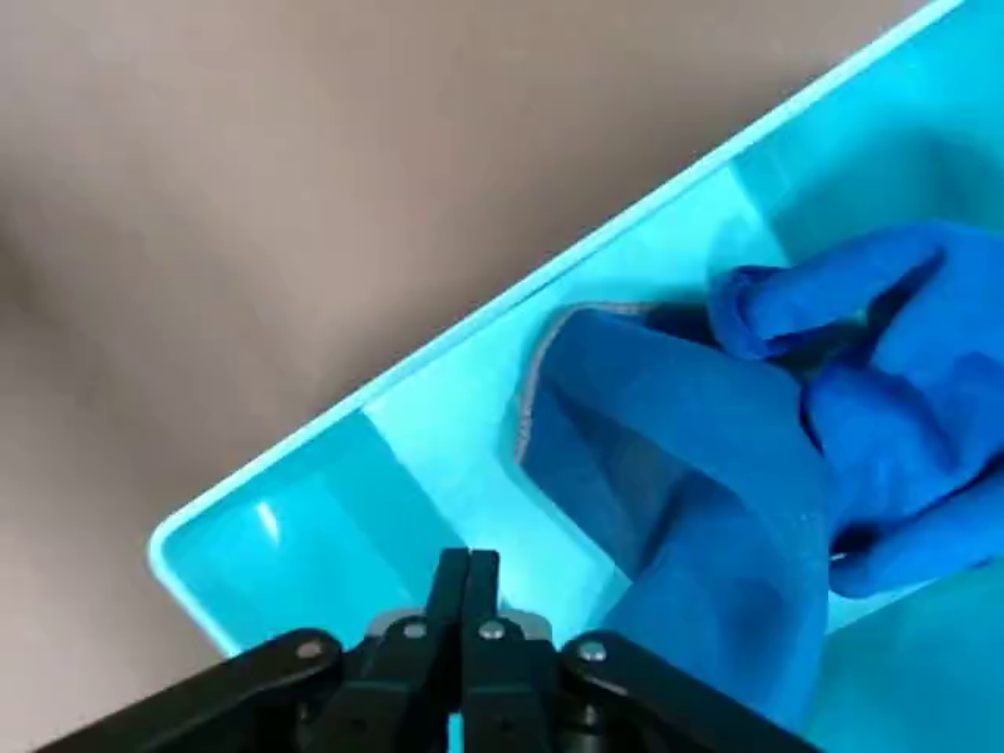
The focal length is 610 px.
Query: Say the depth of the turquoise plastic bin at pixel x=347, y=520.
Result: 280 mm
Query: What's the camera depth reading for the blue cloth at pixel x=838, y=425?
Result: 227 mm
